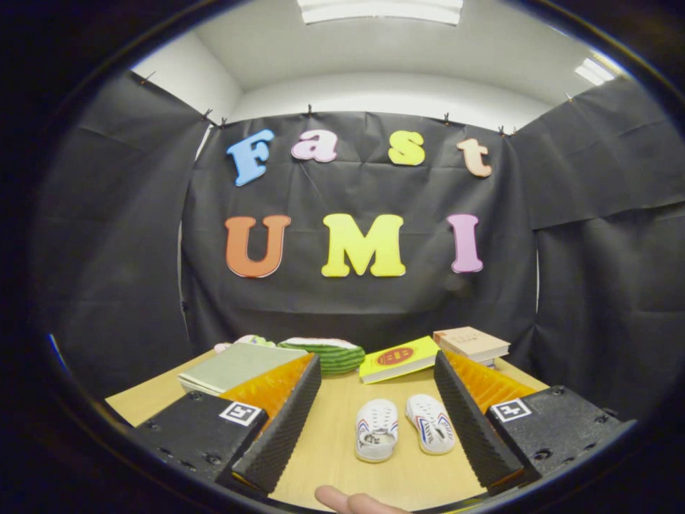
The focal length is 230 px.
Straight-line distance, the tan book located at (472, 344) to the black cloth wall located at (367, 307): 46.4cm.
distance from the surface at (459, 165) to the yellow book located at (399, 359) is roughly 105.3cm
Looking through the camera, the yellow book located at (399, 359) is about 64.5cm away.
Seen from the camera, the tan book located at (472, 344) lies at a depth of 61.2cm.
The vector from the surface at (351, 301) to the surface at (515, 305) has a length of 80.1cm.
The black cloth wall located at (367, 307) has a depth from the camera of 94.3cm.
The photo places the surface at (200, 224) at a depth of 103.2cm.
